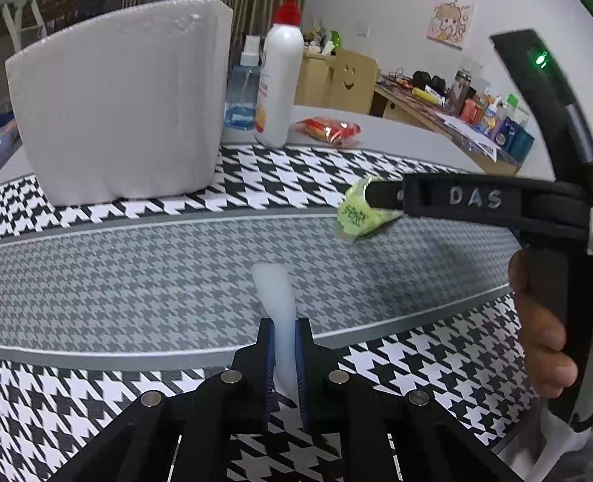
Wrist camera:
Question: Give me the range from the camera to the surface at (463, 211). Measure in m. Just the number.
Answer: 0.089

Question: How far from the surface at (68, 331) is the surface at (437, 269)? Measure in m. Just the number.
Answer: 0.288

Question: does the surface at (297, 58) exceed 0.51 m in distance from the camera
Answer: no

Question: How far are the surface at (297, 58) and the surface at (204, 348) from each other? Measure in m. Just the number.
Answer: 0.267

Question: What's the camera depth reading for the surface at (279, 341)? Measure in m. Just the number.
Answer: 0.126

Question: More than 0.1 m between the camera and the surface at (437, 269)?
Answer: yes

